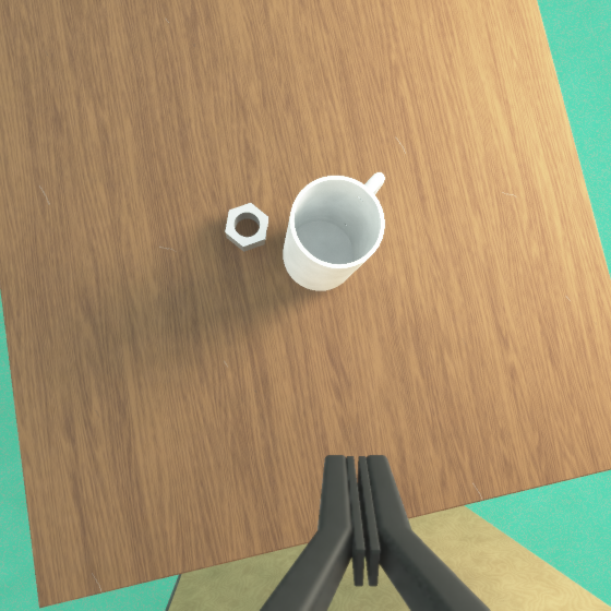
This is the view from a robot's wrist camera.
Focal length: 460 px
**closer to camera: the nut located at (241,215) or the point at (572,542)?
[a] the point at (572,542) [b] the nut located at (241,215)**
[b] the nut located at (241,215)

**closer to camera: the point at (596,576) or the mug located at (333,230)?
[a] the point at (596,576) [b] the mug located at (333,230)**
[b] the mug located at (333,230)

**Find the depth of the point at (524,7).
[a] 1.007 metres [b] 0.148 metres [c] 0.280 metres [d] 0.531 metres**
[d] 0.531 metres

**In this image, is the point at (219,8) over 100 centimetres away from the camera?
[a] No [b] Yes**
[a] No

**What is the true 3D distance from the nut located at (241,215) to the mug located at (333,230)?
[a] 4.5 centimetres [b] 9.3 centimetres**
[b] 9.3 centimetres

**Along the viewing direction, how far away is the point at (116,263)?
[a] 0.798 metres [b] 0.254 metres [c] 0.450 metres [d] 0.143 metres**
[c] 0.450 metres

